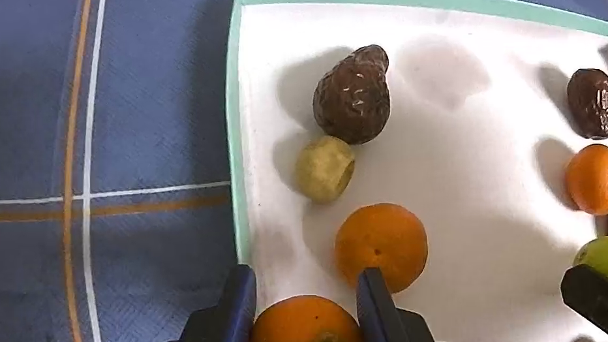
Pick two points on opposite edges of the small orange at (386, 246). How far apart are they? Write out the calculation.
Actual size ≈ 3.5 cm
Edges: (335, 239), (427, 253)
Size in the image = sqrt((427 - 335)^2 + (253 - 239)^2) = 93 px
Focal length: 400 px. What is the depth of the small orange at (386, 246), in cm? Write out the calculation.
Depth = focal length * actual size / size in the image = 400 * 3.5 / 93 = 15.1 cm
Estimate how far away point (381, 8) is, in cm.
19.9
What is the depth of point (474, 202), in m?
0.183
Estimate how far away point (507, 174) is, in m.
0.191
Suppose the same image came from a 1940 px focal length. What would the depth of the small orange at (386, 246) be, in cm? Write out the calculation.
Depth = focal length * actual size / size in the image = 1940 * 3.5 / 93 = 73.0 cm
